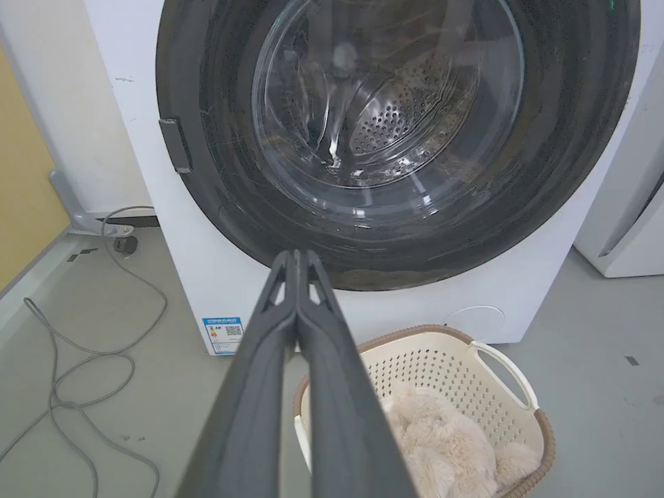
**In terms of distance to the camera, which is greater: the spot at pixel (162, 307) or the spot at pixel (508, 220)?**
In terms of distance to the camera, between the spot at pixel (162, 307) and the spot at pixel (508, 220) the larger belongs to the spot at pixel (162, 307).

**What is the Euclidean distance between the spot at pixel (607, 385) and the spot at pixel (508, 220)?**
A straight line from the spot at pixel (607, 385) to the spot at pixel (508, 220) would be 44.1 cm long.

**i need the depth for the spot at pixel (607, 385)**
The spot at pixel (607, 385) is at a depth of 63.5 cm.

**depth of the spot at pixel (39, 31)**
From the lens, the spot at pixel (39, 31) is about 71.2 cm away.

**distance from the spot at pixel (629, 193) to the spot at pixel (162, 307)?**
The Euclidean distance from the spot at pixel (629, 193) to the spot at pixel (162, 307) measures 108.5 cm.

